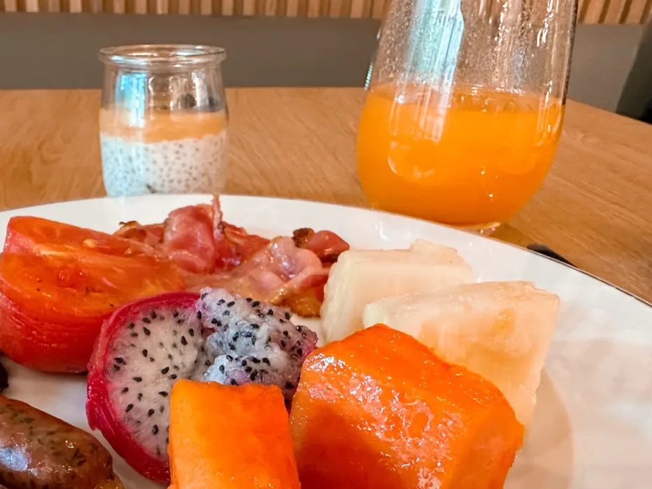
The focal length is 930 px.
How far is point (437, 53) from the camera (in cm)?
34.2
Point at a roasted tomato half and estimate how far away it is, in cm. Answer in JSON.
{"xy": [66, 291], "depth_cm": 30.4}
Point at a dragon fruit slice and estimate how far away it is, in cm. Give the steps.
Position in the image: (183, 354)
Edge pixels: (87, 410), (289, 312)
Apparent span = √((289 - 87)² + (410 - 312)²) = 225 px
True span ≈ 6.8 cm
Distance from the camera = focal length · true span / apparent span = 930 · 6.8 / 225 = 28.1 cm
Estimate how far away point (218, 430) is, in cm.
21.4
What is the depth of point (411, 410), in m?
0.219
